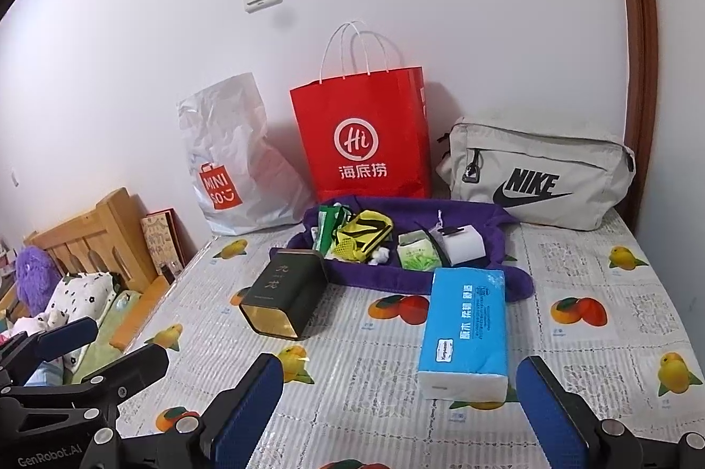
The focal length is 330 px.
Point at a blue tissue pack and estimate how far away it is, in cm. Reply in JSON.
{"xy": [462, 364], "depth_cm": 29.6}
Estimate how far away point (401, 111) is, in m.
0.519
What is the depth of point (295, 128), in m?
0.677
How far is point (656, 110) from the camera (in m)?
0.484
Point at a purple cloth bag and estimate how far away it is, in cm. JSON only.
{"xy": [409, 214], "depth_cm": 61.4}
